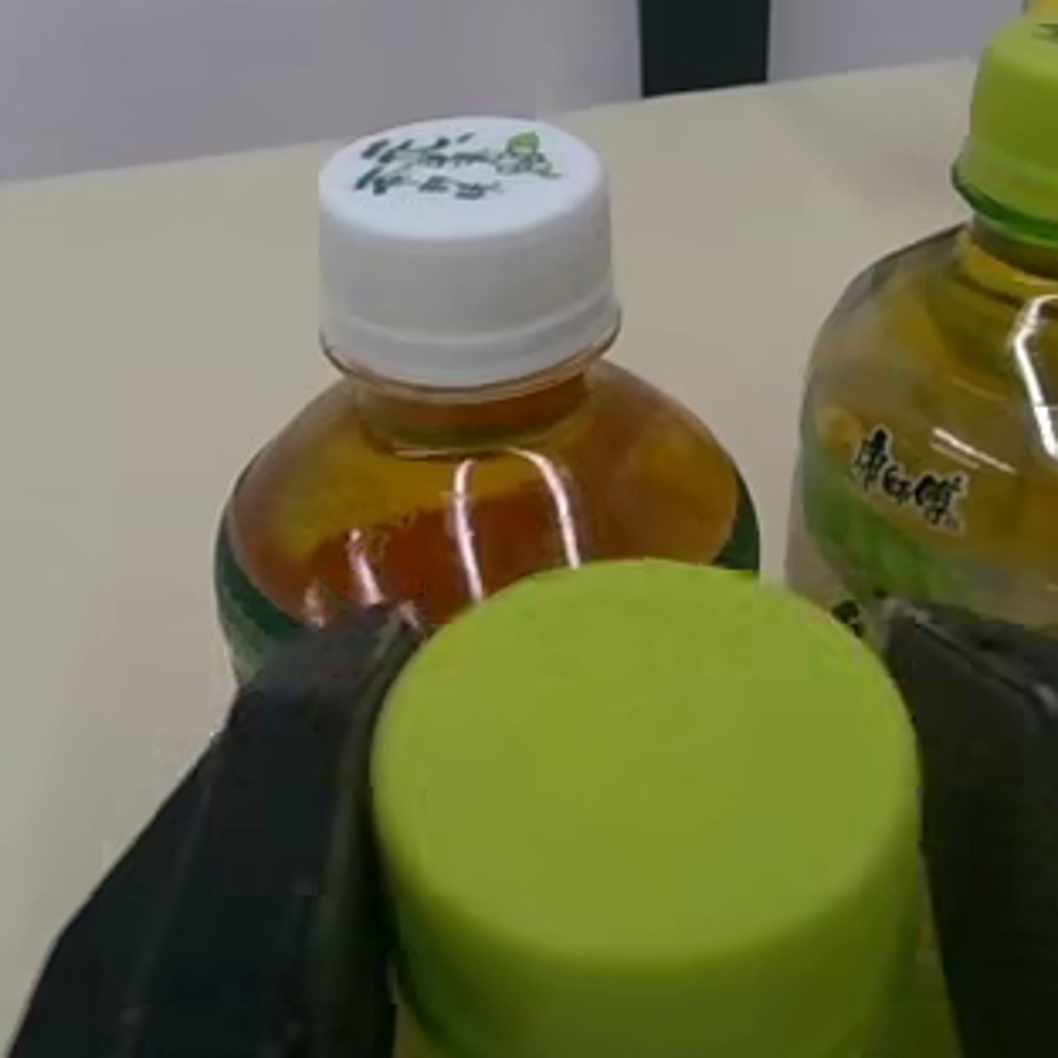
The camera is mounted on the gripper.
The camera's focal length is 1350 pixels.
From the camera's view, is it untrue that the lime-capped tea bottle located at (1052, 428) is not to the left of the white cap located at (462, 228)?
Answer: No.
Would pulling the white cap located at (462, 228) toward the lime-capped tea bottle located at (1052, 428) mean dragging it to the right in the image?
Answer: Yes.
